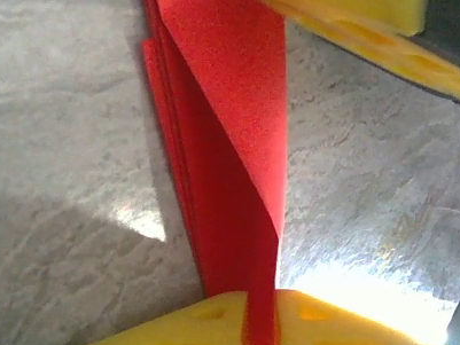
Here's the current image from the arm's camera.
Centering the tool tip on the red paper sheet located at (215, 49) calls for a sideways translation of 0.008 metres left.
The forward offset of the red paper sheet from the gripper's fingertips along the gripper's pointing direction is 0.015 metres.
